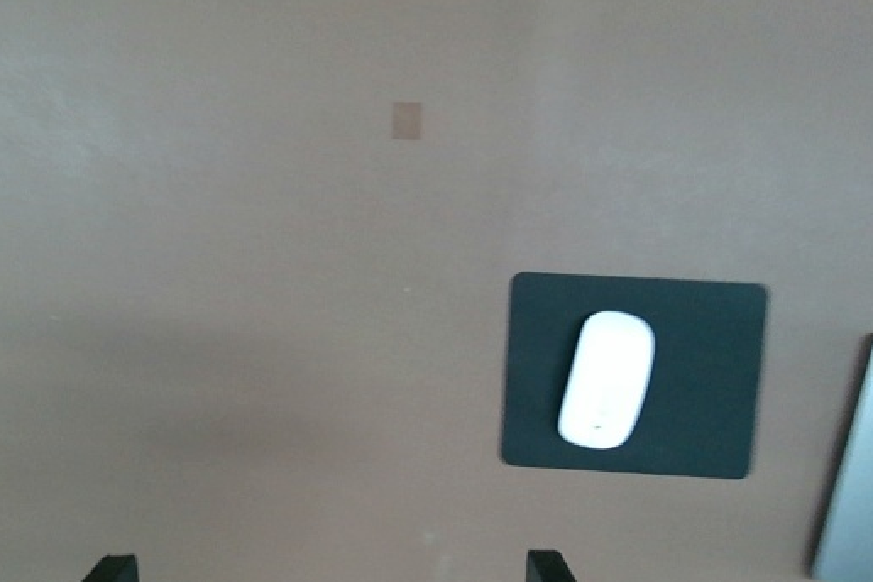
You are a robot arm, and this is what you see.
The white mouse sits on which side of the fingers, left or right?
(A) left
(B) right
(B)
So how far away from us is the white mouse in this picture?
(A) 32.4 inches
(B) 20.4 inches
(B)
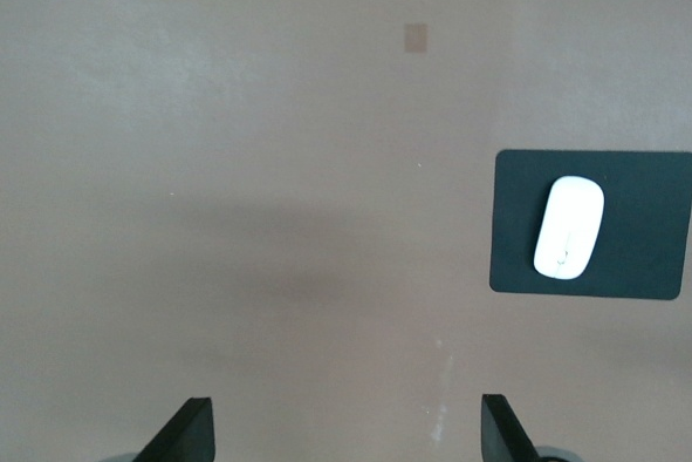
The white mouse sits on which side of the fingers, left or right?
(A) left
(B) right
(B)
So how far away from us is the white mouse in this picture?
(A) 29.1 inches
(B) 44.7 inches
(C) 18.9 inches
(C)
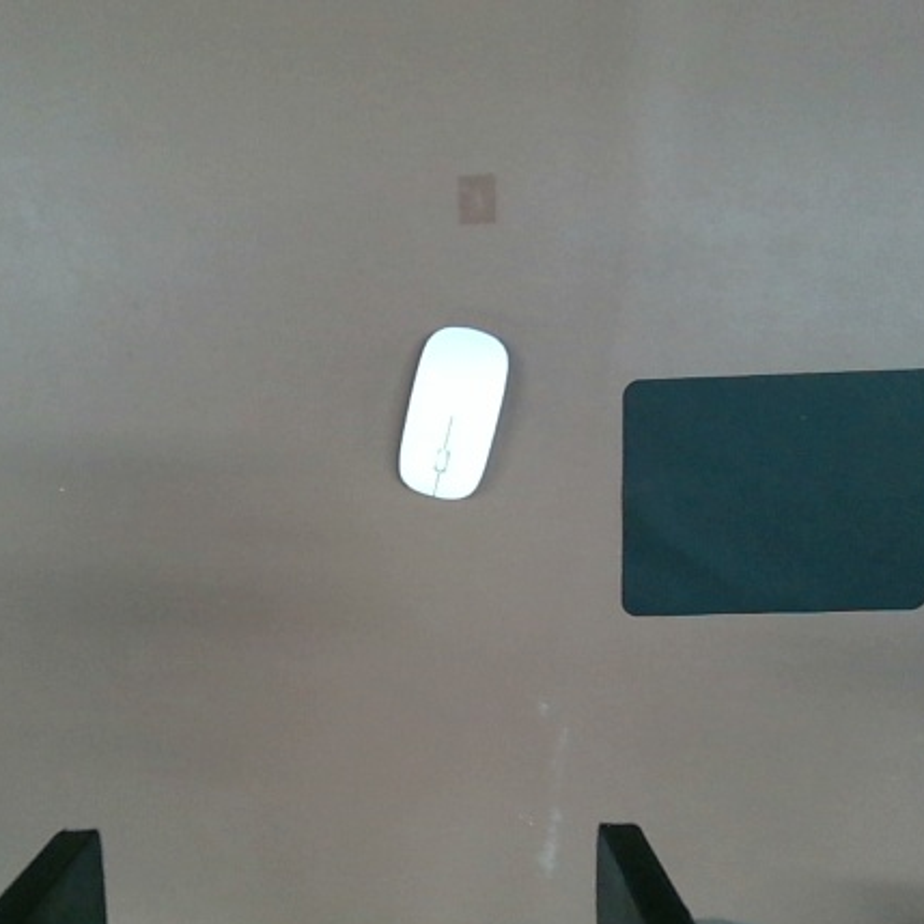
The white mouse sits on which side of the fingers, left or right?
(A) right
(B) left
(A)
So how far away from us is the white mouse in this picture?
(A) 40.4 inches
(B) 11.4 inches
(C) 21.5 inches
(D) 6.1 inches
(C)
